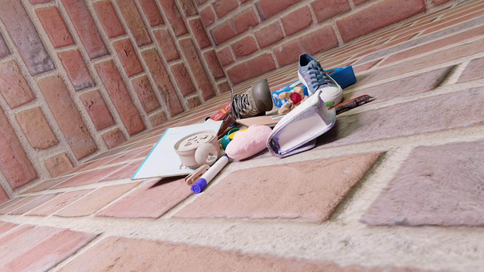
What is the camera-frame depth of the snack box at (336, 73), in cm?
112.4
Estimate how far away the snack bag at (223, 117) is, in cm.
113.5
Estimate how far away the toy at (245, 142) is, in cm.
74.7
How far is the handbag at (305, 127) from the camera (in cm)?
67.6
